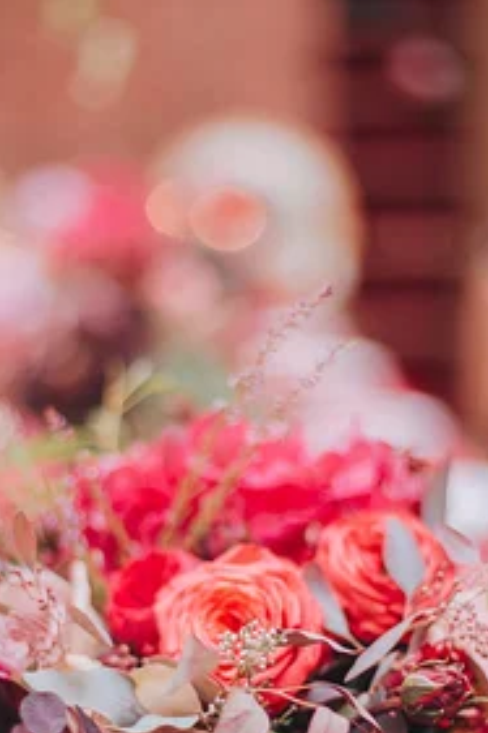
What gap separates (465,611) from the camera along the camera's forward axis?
0.82 meters

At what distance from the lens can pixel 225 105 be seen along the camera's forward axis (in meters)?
6.54

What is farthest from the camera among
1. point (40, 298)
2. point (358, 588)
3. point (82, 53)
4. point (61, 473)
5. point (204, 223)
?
point (82, 53)

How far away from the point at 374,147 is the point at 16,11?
1.42 meters

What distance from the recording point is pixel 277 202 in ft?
13.7

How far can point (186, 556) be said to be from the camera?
0.94 meters

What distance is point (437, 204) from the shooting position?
6515 millimetres

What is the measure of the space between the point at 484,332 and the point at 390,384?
3.95 ft

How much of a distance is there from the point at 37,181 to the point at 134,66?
2847 mm

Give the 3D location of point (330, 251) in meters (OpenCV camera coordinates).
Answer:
(0.21, -0.27, 4.14)

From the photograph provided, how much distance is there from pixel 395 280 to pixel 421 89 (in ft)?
2.33

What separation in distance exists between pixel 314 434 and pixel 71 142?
5.50m

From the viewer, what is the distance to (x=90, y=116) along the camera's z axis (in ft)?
21.4

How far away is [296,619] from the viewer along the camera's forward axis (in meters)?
0.84

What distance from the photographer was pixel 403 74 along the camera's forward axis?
6.47 m

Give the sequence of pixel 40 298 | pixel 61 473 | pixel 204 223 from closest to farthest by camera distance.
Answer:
pixel 61 473 → pixel 40 298 → pixel 204 223

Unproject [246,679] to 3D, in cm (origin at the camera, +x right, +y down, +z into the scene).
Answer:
(0, 15, 79)

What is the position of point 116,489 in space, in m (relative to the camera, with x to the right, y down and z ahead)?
(-0.08, 0.07, 1.03)

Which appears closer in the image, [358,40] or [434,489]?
[434,489]

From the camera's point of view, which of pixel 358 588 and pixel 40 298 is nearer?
pixel 358 588

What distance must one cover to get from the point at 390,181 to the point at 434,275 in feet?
1.28

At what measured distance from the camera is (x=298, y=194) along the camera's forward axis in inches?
168

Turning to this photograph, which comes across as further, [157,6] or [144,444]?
[157,6]
